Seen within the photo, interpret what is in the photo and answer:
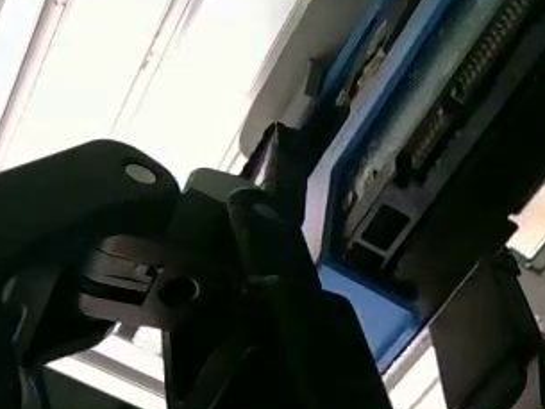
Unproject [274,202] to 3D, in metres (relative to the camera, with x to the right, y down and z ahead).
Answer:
(0.000, 0.000, 0.122)

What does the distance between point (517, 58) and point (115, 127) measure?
21.1cm

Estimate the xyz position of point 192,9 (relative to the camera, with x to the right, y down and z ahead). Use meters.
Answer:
(-0.029, -0.070, 0.266)

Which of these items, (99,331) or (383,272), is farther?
(383,272)

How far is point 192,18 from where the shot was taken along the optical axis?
267 millimetres

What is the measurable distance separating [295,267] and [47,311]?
0.113 feet

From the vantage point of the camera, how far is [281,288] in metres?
0.093

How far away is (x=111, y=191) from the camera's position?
100 millimetres

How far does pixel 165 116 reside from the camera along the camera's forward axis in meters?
0.286

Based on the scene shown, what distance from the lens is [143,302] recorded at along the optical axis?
0.340 ft

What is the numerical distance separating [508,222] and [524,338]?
0.020m

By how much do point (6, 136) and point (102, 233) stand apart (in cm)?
22.2

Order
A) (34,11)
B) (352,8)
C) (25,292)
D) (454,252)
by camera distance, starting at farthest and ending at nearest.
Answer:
1. (34,11)
2. (352,8)
3. (454,252)
4. (25,292)

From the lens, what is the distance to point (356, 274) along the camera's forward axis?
12.1 centimetres

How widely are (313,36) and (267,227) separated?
6.32 inches

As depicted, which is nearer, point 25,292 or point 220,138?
point 25,292

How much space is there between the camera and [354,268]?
122 mm

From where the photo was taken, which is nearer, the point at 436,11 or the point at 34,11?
the point at 436,11

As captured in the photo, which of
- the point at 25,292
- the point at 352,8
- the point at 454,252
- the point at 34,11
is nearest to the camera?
the point at 25,292

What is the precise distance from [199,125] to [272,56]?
0.041 metres

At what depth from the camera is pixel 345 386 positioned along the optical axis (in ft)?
0.260

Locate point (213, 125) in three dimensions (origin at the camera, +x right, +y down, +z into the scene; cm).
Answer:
(-2.3, -3.1, 28.5)

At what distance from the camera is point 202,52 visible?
0.273m
